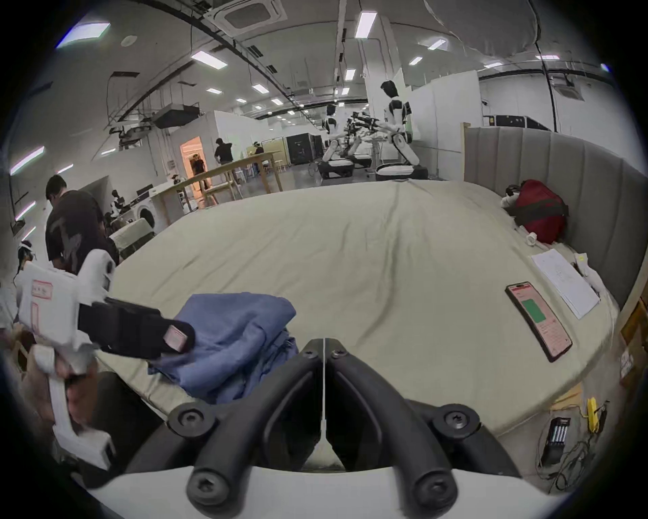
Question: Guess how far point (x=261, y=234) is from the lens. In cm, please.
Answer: 57.6 cm or so.

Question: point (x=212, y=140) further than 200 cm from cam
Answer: Yes

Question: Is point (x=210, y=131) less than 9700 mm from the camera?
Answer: Yes

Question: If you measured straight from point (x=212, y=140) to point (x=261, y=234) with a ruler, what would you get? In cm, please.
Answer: Roughly 728.4 cm.

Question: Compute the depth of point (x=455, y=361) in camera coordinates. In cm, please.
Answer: Looks like 17.7 cm.

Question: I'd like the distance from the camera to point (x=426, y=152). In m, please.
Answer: Roughly 2.802 m.

